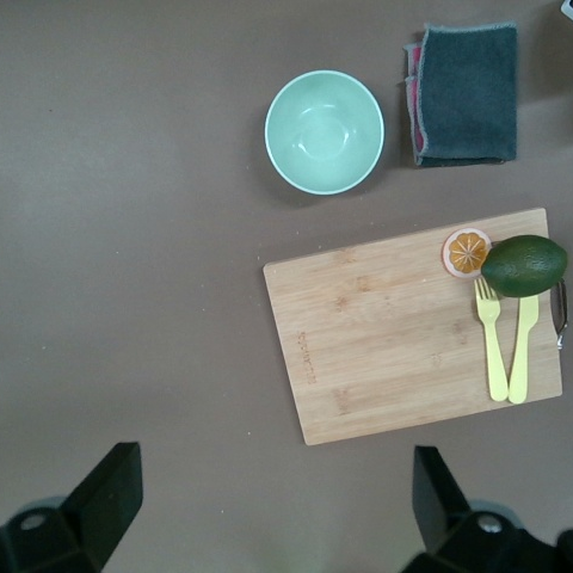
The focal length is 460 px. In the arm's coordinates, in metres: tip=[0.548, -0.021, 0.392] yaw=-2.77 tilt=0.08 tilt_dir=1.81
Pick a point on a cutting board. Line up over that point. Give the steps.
Cutting board: pixel (382, 334)
Spot straight below the gripper: (302, 274)
Gap right in the image ≈ 0.094 m
Gap up in the image ≈ -0.074 m
Image right, in the arm's axes = (cos(yaw), sin(yaw)) = (cos(-2.77), sin(-2.77)) = (-0.932, -0.363)
Image up, in the arm's axes = (-sin(yaw), cos(yaw)) = (0.363, -0.932)
Move = gap right × image right + gap up × image up = 0.094 × (-0.932, -0.363) + (-0.074) × (0.363, -0.932) = (-0.114, 0.035) m
New position = tip + move = (0.548, -0.021) + (-0.114, 0.035) = (0.434, 0.014) m
Distance to move = √((-0.114)² + 0.035²) = 0.119 m
Lined up before moving (within 0.02 m)? 0.119 ≥ 0.02, so no
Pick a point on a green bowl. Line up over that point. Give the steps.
Green bowl: pixel (324, 130)
Spot straight below the gripper: (302, 274)
Gap right in the image ≈ 0.025 m
Gap up in the image ≈ 0.160 m
Image right, in the arm's axes = (cos(yaw), sin(yaw)) = (cos(-2.77), sin(-2.77)) = (-0.932, -0.363)
Image up, in the arm's axes = (-sin(yaw), cos(yaw)) = (0.363, -0.932)
Move = gap right × image right + gap up × image up = 0.025 × (-0.932, -0.363) + 0.160 × (0.363, -0.932) = (0.035, -0.158) m
New position = tip + move = (0.548, -0.021) + (0.035, -0.158) = (0.583, -0.179) m
Distance to move = √(0.035² + (-0.158)²) = 0.162 m
Lined up before moving (within 0.02 m)? 0.162 ≥ 0.02, so no
